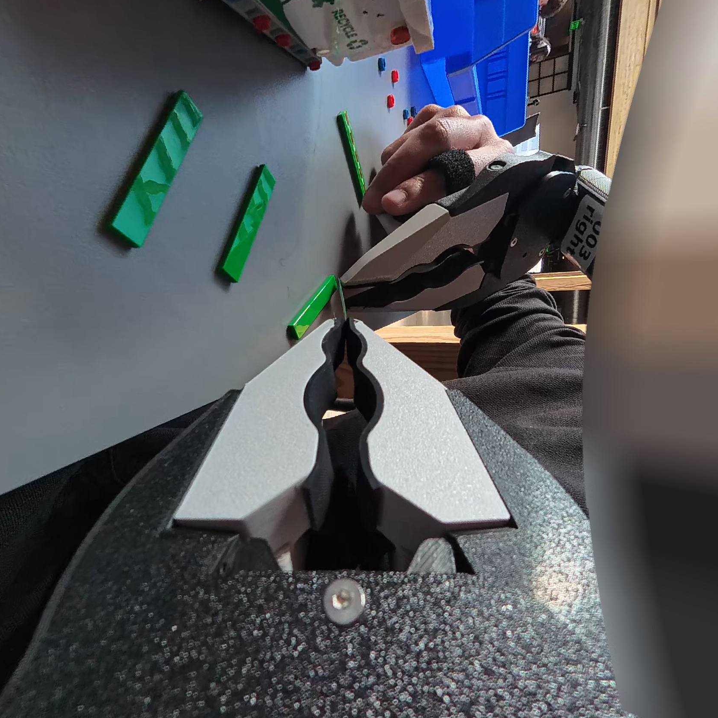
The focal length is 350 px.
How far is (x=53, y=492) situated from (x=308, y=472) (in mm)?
205

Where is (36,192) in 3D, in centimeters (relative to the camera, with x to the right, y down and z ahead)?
(-6.5, -3.4, 6.8)

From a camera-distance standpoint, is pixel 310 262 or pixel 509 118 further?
pixel 509 118

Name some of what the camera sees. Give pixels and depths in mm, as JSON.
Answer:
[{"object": "blue bin", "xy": [494, 38], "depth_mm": 315}]

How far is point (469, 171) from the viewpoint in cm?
18.9

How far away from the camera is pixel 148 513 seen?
0.210 ft

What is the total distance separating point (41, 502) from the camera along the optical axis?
182 mm

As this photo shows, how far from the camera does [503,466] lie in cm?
7.6

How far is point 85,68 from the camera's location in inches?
2.96

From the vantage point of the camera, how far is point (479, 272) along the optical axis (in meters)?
0.23

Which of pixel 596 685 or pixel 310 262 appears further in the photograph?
pixel 310 262

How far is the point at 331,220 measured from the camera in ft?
0.61

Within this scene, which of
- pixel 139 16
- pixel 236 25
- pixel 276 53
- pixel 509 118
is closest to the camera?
pixel 139 16

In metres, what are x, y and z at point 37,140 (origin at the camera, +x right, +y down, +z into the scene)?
(-0.065, -0.044, 0.068)

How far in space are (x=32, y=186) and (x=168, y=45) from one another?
0.06m

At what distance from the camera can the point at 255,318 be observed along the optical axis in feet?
0.43

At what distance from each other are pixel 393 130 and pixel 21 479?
0.31 metres

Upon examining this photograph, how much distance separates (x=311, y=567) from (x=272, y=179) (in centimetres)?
19.2
